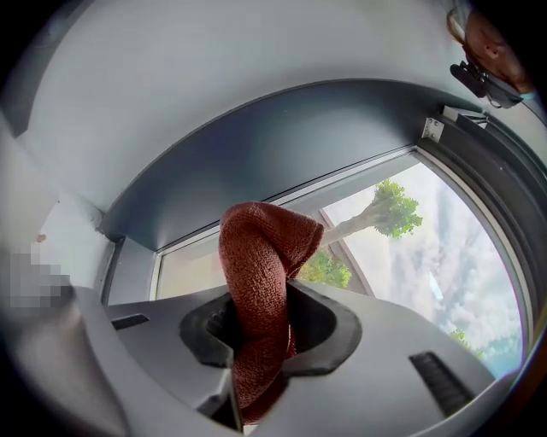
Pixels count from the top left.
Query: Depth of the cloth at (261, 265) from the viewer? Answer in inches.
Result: 2.8 in.
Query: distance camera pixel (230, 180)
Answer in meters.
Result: 0.140 m.
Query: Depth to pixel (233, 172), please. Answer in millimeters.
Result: 135 mm.
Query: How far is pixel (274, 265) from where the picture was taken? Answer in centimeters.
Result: 7.6 cm.
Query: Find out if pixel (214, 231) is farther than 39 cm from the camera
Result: No.
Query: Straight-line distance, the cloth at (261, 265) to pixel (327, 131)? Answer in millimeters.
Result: 149 mm.
